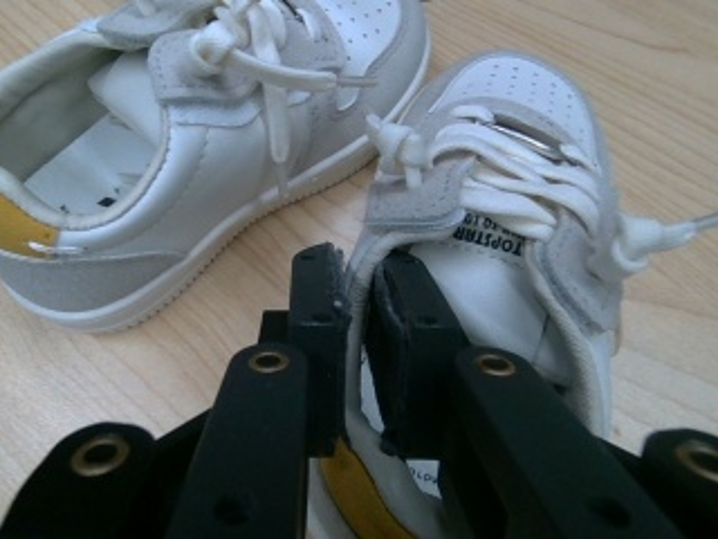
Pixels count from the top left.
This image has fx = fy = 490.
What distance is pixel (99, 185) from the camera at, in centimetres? 14.3
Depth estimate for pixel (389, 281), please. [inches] 3.6
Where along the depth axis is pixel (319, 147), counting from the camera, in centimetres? 14.7
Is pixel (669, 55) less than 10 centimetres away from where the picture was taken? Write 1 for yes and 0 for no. 0
